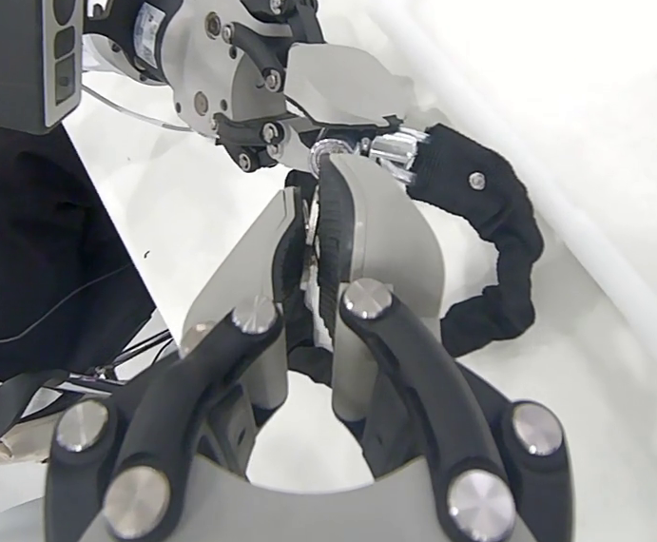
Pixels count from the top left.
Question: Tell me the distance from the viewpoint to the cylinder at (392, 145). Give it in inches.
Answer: 6.8 in or so.

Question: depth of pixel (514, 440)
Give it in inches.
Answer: Roughly 2.8 in.

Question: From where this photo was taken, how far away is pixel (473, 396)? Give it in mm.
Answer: It's roughly 81 mm from the lens.

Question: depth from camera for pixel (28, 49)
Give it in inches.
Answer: It's roughly 5.4 in from the lens.

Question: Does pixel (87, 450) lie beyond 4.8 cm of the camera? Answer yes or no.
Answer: Yes

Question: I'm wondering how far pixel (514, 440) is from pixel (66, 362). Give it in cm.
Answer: Just about 79.3 cm.

